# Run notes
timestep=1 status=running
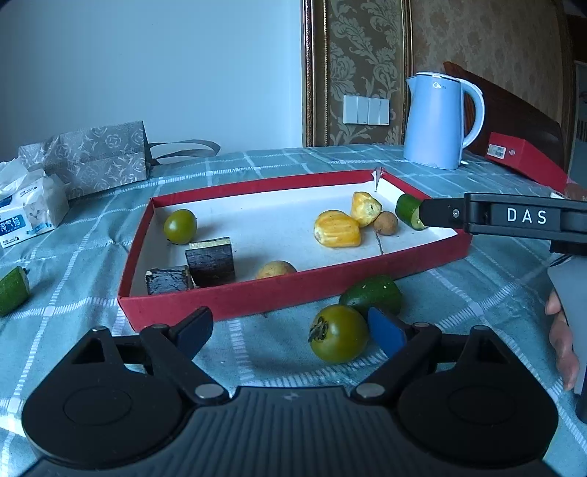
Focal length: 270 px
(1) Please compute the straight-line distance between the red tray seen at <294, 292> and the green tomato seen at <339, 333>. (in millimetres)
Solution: 53 mm.
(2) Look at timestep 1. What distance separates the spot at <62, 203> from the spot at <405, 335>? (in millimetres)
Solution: 512 mm.
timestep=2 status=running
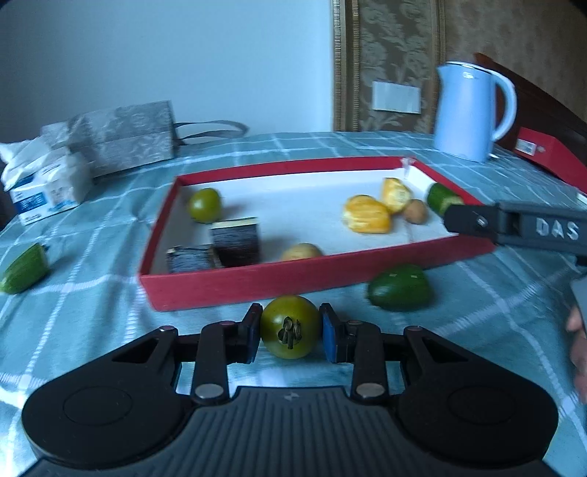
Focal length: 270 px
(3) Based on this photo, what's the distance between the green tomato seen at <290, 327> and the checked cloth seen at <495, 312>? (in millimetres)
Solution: 162 mm.
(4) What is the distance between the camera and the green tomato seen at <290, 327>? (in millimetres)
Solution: 123 mm.
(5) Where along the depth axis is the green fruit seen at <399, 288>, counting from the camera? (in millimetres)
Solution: 165 mm.
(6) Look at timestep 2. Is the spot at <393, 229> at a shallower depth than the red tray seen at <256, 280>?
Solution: No.
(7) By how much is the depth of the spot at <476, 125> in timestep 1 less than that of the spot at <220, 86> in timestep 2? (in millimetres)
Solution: 134 mm.
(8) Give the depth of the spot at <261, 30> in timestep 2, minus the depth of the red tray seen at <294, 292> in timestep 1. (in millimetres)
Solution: 399 mm.
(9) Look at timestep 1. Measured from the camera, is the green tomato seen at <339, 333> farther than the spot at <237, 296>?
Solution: No.
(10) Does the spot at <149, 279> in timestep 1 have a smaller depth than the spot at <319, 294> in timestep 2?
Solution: Yes.
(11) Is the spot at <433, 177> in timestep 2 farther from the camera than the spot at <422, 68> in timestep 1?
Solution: No.
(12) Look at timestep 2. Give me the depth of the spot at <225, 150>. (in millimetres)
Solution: 512 mm.
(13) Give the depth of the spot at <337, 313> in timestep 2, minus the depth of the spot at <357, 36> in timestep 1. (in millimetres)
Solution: -465 mm.
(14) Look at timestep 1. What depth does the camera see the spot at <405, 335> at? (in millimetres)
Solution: 93 mm.
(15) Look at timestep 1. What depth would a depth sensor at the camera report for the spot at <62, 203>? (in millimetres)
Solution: 344 mm.
